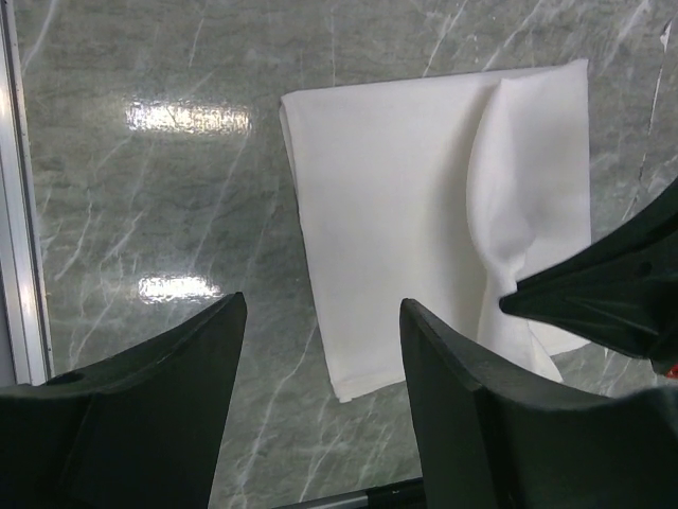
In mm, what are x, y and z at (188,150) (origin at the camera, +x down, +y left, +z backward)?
(-71, 99, -272)

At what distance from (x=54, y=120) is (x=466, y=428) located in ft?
0.929

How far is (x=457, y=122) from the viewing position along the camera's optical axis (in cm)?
32.6

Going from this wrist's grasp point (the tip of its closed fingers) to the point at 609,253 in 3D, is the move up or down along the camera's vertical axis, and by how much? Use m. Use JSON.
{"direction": "up", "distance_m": 0.019}

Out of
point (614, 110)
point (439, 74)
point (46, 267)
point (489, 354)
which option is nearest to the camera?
point (489, 354)

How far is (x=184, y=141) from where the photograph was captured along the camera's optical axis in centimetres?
27.1

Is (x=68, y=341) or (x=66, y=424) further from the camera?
(x=68, y=341)

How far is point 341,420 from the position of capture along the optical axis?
355 millimetres

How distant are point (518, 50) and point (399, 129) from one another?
0.121m

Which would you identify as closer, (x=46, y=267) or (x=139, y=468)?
(x=139, y=468)

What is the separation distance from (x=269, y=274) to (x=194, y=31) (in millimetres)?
167

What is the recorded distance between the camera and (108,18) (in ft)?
0.799

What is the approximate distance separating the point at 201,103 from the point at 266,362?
192 mm

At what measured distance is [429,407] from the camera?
10.3 cm

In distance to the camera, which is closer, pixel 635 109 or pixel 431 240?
pixel 431 240

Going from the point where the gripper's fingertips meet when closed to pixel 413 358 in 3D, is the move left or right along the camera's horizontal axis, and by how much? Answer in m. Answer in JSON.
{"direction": "right", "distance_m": 0.029}

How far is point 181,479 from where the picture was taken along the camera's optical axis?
93 mm

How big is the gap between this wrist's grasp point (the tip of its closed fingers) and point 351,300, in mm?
185

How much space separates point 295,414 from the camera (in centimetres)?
33.9

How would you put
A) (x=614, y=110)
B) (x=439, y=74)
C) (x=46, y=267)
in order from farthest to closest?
1. (x=614, y=110)
2. (x=439, y=74)
3. (x=46, y=267)

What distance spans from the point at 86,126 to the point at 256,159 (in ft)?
0.345

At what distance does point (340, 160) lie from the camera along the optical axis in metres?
0.305

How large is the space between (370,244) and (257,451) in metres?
0.191

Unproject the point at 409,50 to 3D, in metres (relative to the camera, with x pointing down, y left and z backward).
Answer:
(-0.152, -0.053, -0.303)

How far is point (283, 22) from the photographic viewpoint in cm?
27.3

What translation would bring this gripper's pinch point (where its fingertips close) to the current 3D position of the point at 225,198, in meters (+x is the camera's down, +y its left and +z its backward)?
(-0.058, 0.072, -0.137)

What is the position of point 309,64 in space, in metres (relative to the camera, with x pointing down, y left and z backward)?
(-0.133, 0.019, -0.284)
